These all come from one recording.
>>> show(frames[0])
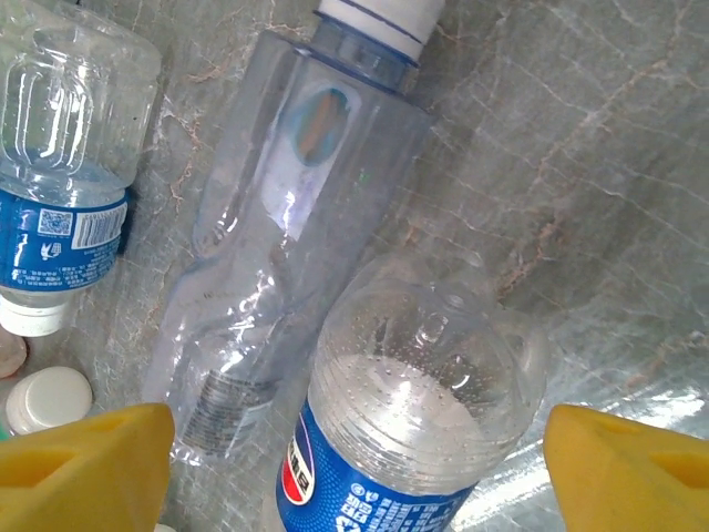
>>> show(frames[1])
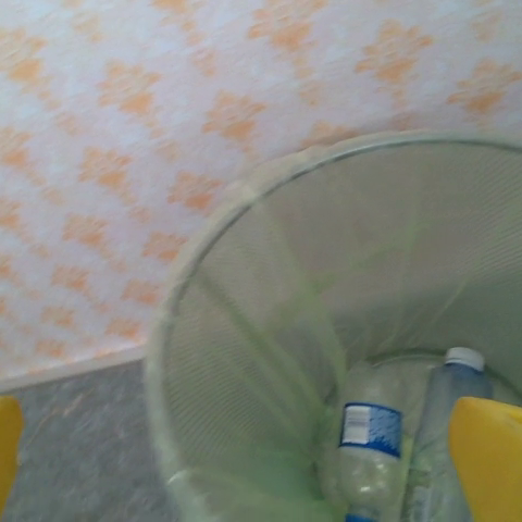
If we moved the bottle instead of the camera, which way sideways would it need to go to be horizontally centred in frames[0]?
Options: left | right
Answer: right
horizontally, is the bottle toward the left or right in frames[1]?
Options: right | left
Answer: right
